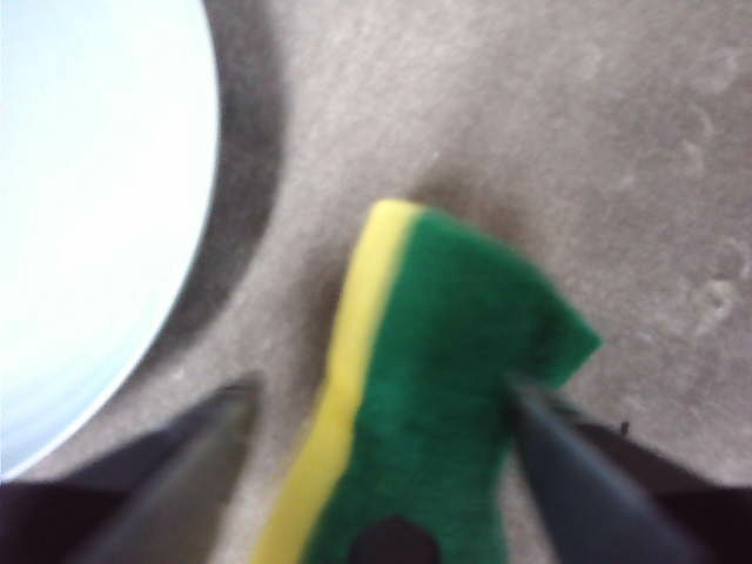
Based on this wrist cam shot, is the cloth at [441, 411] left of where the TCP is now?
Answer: no
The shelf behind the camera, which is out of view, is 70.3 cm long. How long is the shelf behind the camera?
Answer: 70.3 cm
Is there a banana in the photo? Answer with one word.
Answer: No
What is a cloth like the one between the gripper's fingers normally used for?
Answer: It is normally used for wiping or cleaning surfaces.
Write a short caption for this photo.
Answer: Folded cloth near a round white object
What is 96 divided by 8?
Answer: 12
